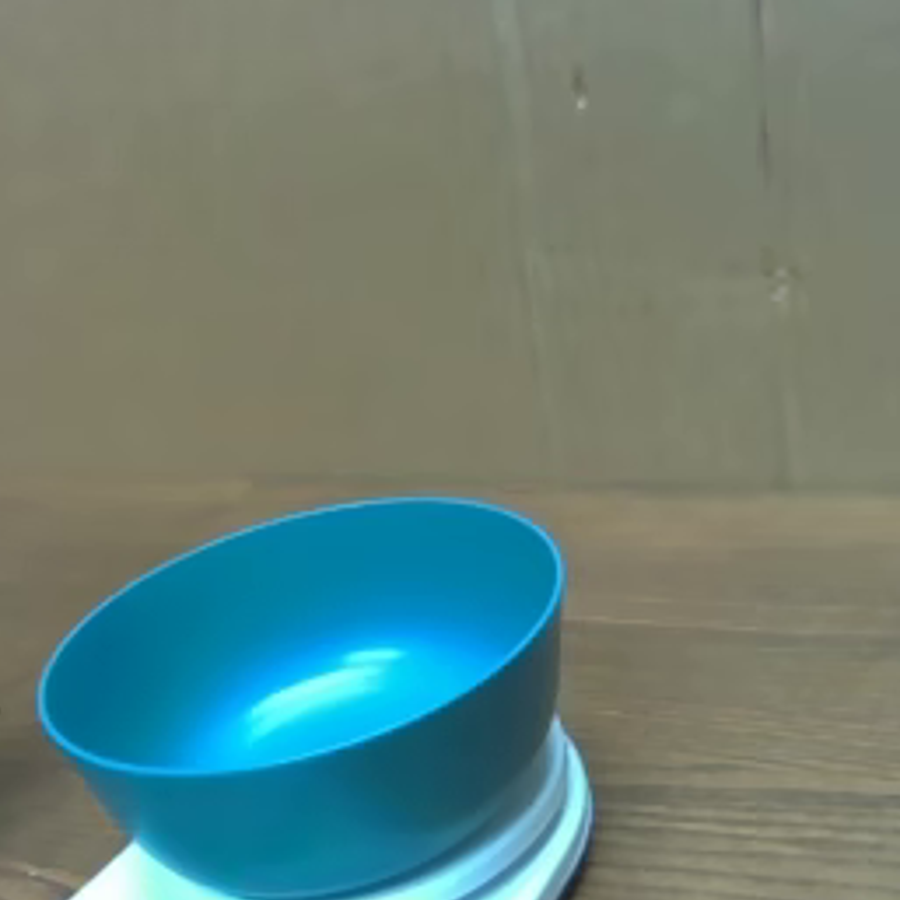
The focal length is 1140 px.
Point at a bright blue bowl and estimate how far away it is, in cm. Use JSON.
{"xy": [302, 695], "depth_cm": 43.3}
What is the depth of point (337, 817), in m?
0.30
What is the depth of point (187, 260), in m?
0.76
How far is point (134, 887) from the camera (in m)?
0.38
